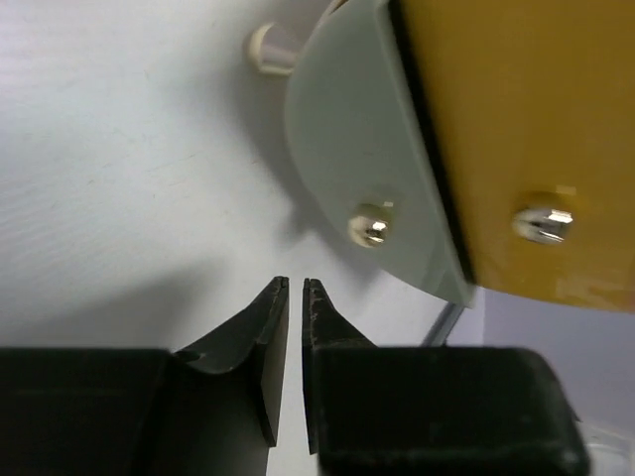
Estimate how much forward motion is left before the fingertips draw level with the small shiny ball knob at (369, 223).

0.04 meters

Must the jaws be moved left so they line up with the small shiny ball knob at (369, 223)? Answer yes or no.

No

